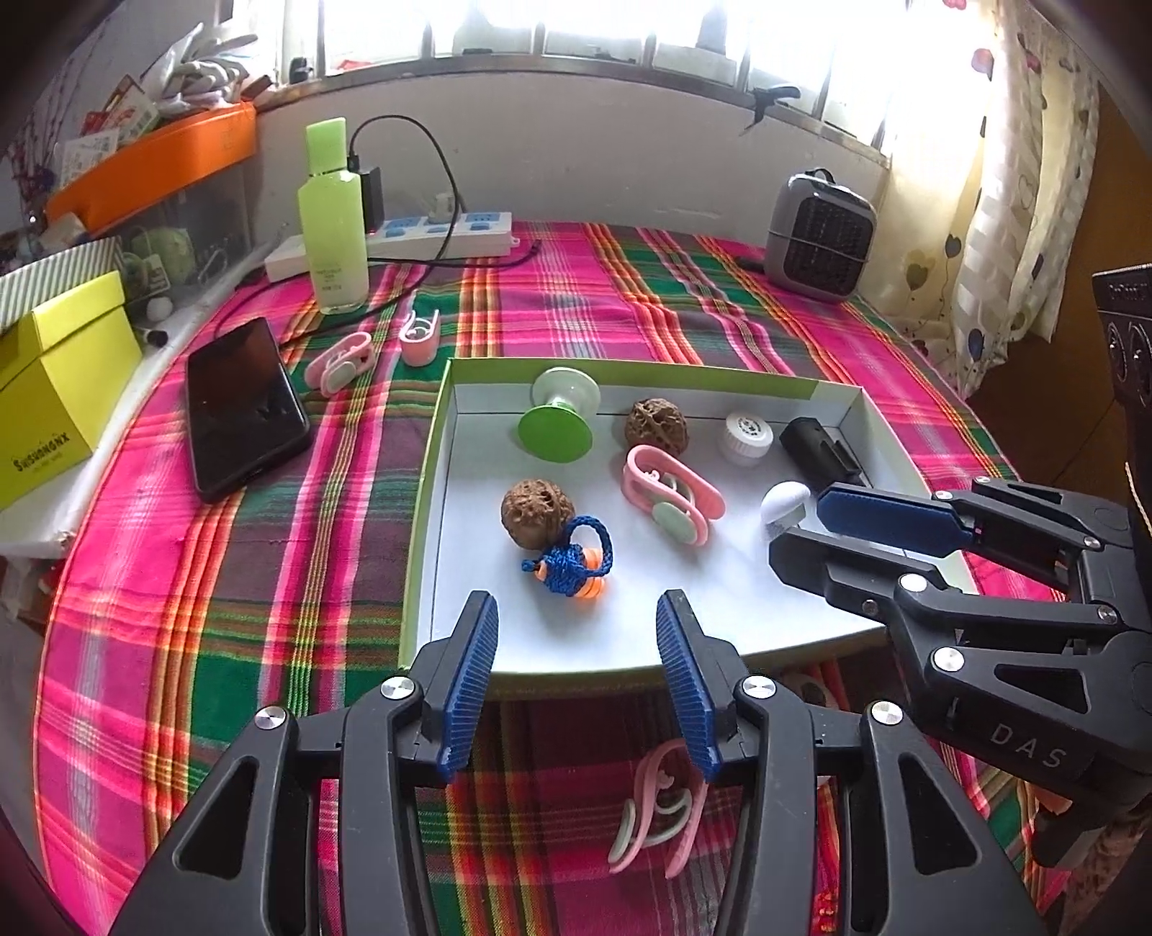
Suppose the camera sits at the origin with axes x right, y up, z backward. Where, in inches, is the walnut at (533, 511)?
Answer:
(-0.6, -0.3, -6.3)
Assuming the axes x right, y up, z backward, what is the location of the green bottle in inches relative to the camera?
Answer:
(-6.7, 8.0, -8.7)
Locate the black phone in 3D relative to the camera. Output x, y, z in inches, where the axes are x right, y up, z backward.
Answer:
(-7.1, 1.4, -7.7)
